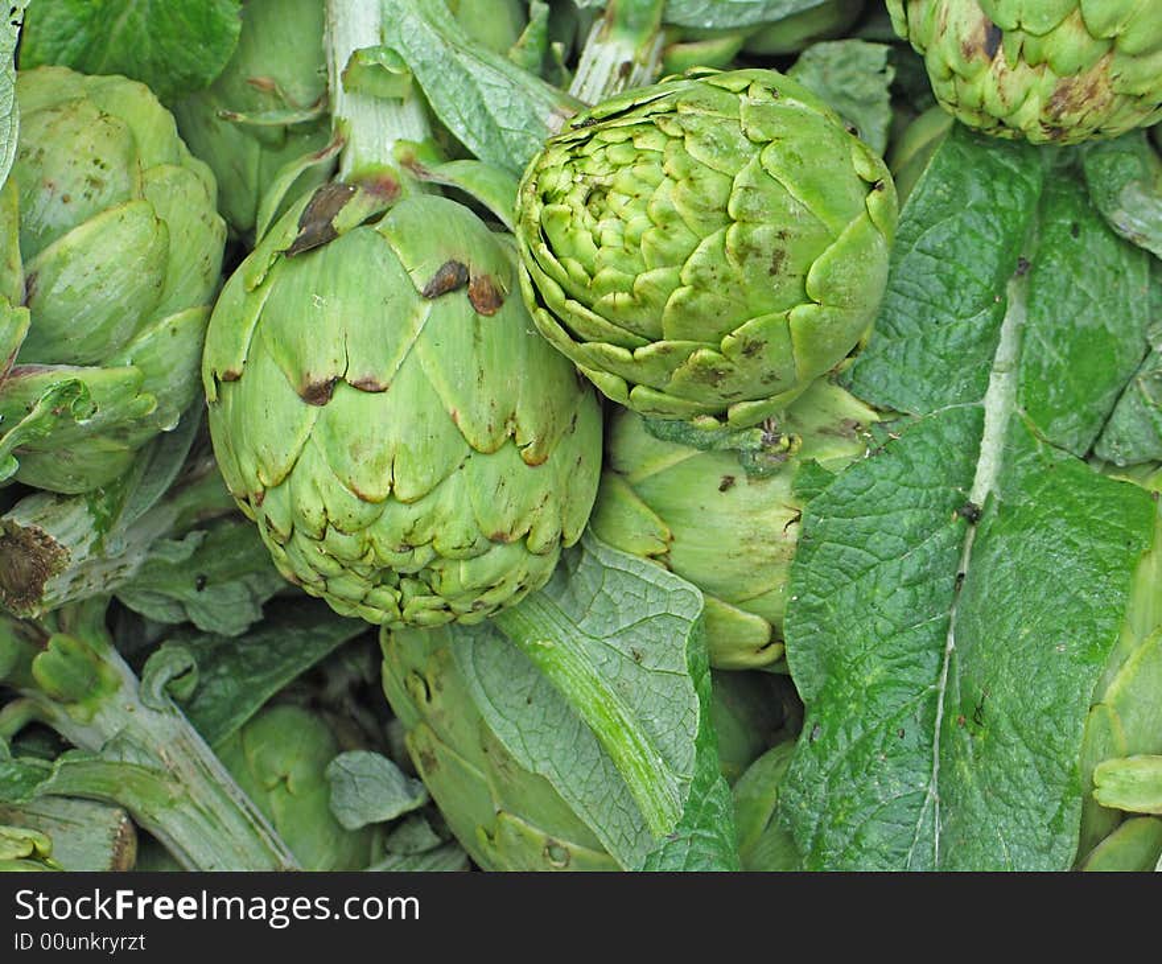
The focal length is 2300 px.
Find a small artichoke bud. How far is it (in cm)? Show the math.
Pixel: (707, 244)
Opposite edges: (522, 274), (894, 215)
Size in the image = √((894 - 522)² + (274 - 215)²) = 377 px
Physical size ≈ 8.6 cm
Distance = focal length × physical size / size in the image = 2300 × 8.6 / 377 = 52.5 cm
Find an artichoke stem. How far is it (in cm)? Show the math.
Pixel: (160, 774)
Opposite edges: (25, 689), (295, 869)
Size in the image = √((295 - 25)² + (869 - 689)²) = 324 px
Physical size ≈ 9.0 cm
Distance = focal length × physical size / size in the image = 2300 × 9.0 / 324 = 63.9 cm
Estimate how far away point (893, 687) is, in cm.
58.1
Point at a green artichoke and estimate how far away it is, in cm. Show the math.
Pixel: (398, 415)
Opposite edges: (287, 213), (505, 605)
Size in the image = √((505 - 287)² + (605 - 213)²) = 449 px
Physical size ≈ 10.7 cm
Distance = focal length × physical size / size in the image = 2300 × 10.7 / 449 = 54.8 cm
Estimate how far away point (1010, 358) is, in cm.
59.0
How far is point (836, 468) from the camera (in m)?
0.576
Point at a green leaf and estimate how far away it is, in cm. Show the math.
Pixel: (618, 687)
Opposite edges: (552, 581), (692, 866)
Size in the image = √((692 - 552)² + (866 - 581)²) = 318 px
Physical size ≈ 8.2 cm
Distance = focal length × physical size / size in the image = 2300 × 8.2 / 318 = 59.3 cm
